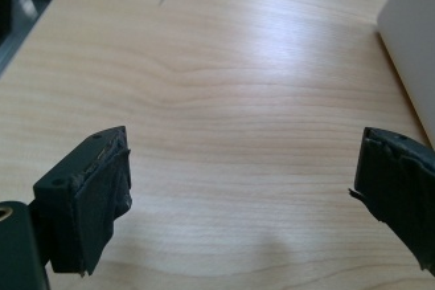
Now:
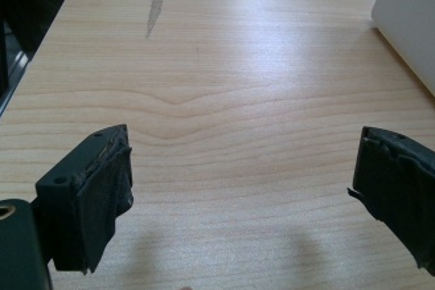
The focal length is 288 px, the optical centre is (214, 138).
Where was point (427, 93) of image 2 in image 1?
[409, 100]
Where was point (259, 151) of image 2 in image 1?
[247, 127]
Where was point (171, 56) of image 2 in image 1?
[180, 26]
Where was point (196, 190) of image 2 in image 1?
[184, 151]
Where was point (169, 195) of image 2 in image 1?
[160, 152]
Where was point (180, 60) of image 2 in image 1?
[188, 31]
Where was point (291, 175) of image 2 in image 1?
[271, 152]
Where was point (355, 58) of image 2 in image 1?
[351, 58]
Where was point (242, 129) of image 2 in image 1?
[235, 105]
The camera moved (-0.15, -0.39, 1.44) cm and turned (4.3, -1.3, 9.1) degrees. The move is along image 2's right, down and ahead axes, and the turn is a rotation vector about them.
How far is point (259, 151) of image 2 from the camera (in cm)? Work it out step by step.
In image 1: (247, 127)
Lens distortion: small
Corrected for the turn = (247, 127) rotated by (-4.3, 1.3, -9.1) degrees = (253, 143)
Parallax in y = 143 - 151 = -8 px, too small to triangulate
Depth ≈ 14.4 cm
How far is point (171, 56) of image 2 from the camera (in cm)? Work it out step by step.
In image 1: (180, 26)
Lens distortion: small
Corrected for the turn = (180, 26) rotated by (-4.3, 1.3, -9.1) degrees = (172, 56)
Parallax in x = 172 - 171 = 1 px, too small to triangulate
Depth ≈ 19.0 cm
